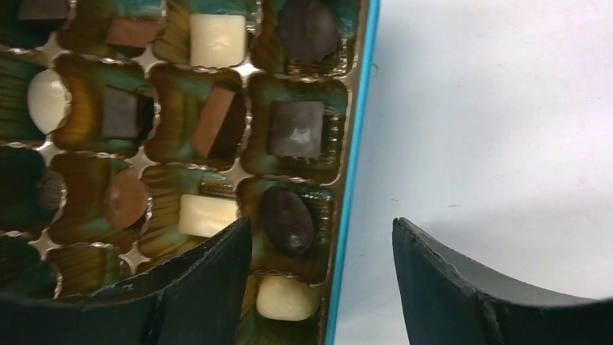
How far from the camera would you say the dark chocolate near (284, 212) is? Give it in millimeters. 167
How far must the jaws travel forward to reach the level of the brown bar near (218, 103)? Give it in millimeters. 52
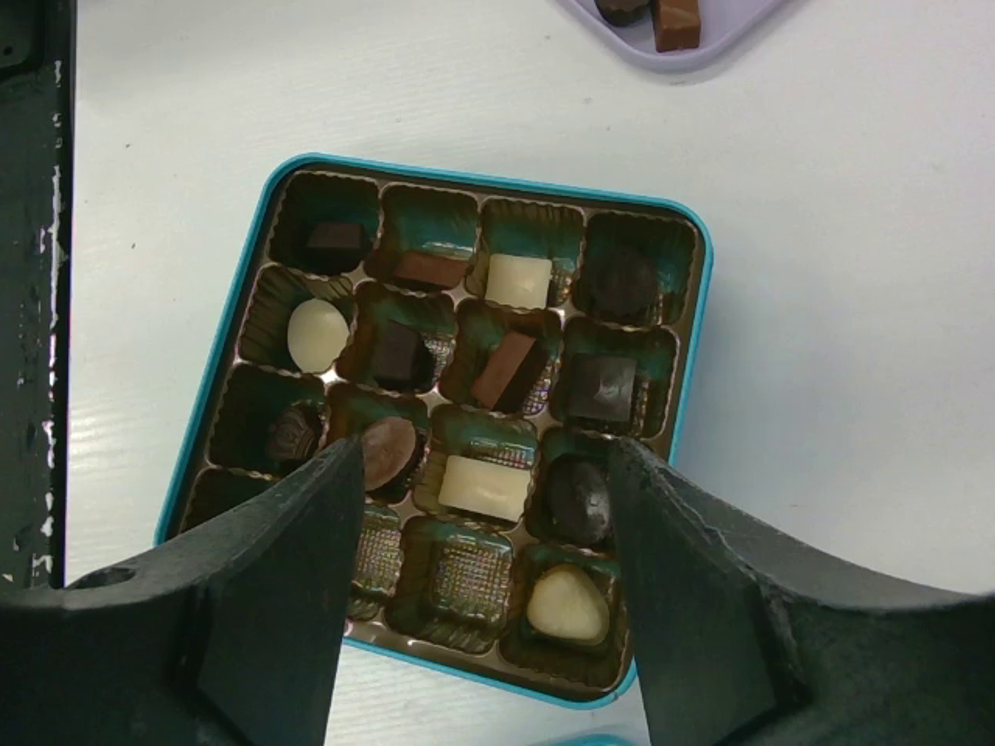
How far from the camera would you say the dark chocolate near (602, 373) is? Give it in millimeters. 261
How far must the jaws travel forward to reach the level of the lilac tray near (725, 30)? Give it in millimeters. 253
